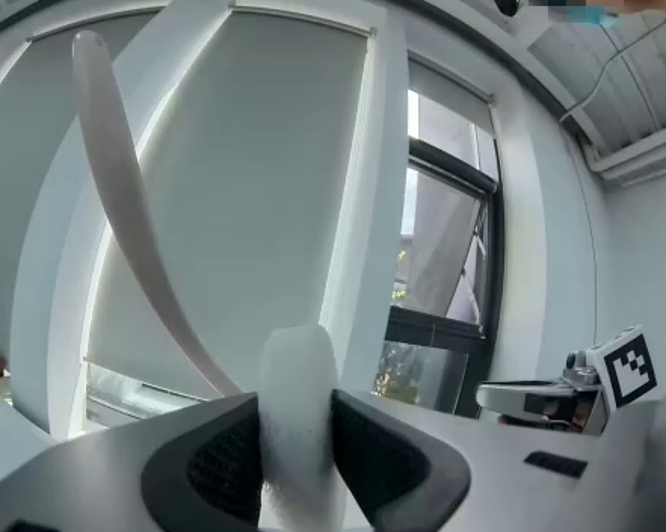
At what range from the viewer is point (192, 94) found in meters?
0.726

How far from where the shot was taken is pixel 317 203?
0.800 m

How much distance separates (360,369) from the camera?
55.6 cm

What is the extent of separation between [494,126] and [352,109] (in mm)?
1011

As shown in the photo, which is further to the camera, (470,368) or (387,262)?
(470,368)

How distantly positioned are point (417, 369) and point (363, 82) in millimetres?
1581

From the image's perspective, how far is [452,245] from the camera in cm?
131.0

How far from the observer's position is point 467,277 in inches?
48.73

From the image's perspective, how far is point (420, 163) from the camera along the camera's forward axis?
1.124m

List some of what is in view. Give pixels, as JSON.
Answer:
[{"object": "curved handle", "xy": [129, 213]}]

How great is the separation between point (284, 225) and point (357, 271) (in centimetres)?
30.7

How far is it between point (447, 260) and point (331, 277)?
87.6 cm

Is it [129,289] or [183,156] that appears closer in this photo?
[129,289]

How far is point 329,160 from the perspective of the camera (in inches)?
32.79

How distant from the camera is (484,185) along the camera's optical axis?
117.2 centimetres

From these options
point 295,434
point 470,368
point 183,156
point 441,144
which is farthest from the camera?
point 441,144

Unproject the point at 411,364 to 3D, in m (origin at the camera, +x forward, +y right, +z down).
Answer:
(1.290, 0.486, 0.590)

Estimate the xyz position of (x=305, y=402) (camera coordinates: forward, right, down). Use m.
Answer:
(0.086, -0.010, 0.057)
